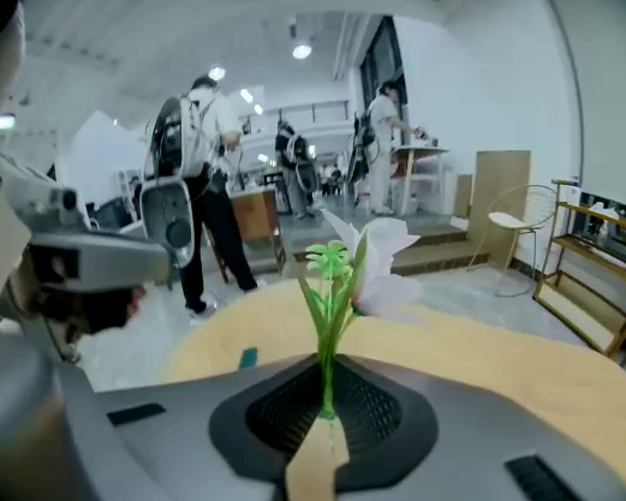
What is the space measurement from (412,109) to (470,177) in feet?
5.336

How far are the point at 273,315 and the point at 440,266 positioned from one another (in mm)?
1387

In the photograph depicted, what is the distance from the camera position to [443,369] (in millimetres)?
201

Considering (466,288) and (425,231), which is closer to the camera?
(466,288)

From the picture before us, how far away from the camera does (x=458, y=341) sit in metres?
0.236

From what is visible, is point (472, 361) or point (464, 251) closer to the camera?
point (472, 361)

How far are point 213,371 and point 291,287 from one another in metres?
0.297

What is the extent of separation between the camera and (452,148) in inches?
63.39

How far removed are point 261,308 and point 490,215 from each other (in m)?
1.565

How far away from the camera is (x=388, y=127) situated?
175.5 centimetres

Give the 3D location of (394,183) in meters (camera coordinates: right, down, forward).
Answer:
(1.059, -0.902, 2.178)

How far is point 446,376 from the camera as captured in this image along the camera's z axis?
18.9 cm

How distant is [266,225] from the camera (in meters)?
1.470

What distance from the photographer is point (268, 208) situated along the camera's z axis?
1478mm

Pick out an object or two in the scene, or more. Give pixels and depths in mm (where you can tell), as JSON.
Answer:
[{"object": "artificial flower", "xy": [329, 269]}, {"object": "table", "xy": [255, 215], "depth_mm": 1441}]

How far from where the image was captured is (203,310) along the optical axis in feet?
4.042

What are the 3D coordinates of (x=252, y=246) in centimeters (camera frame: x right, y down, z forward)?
(-64.2, -4.2, 189.9)

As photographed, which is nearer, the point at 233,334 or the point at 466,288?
the point at 233,334
